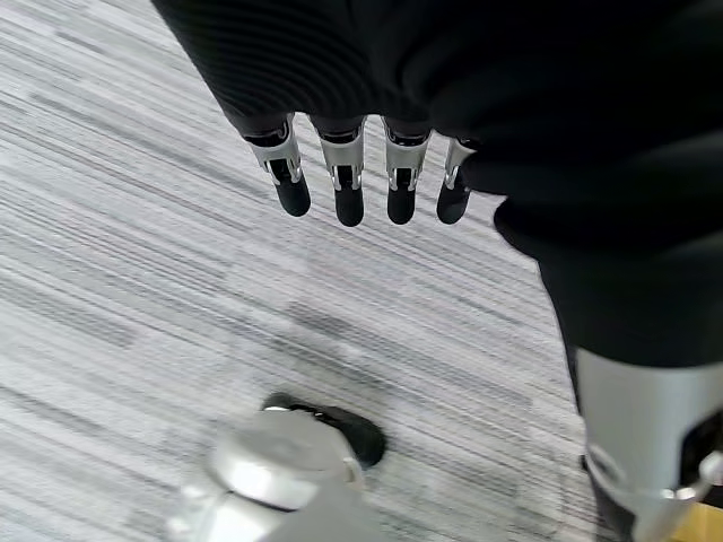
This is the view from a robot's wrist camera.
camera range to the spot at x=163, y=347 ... 494 millimetres
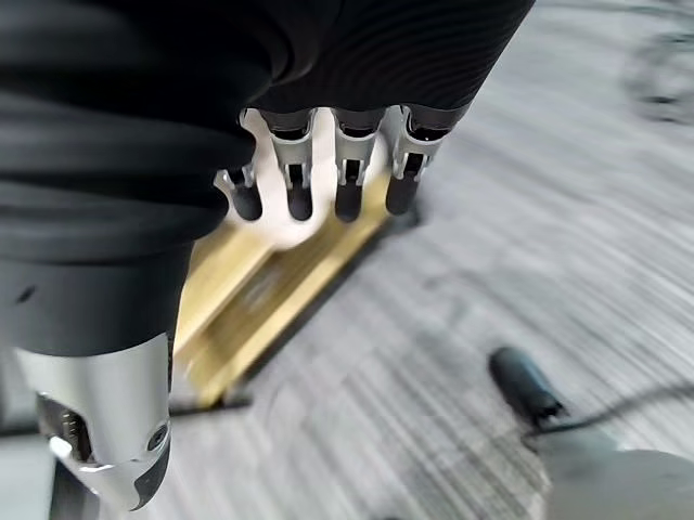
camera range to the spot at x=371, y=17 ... 64 millimetres
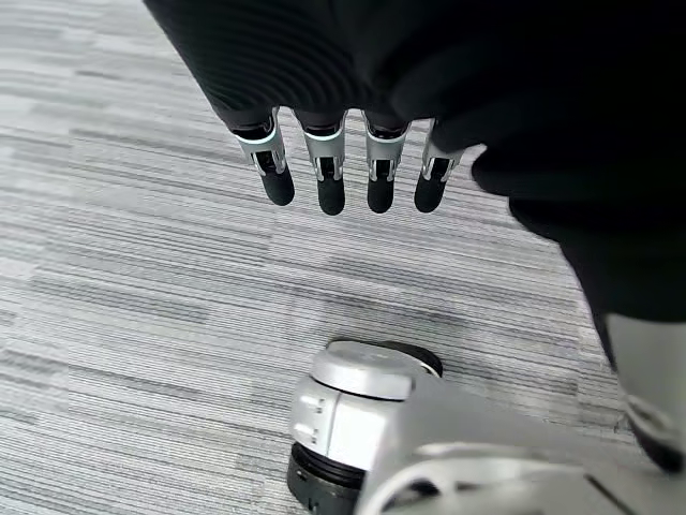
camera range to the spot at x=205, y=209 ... 580 millimetres
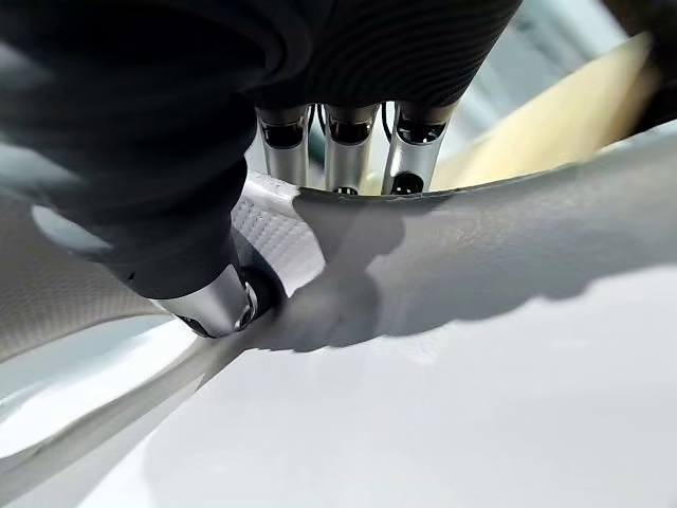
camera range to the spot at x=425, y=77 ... 79 millimetres
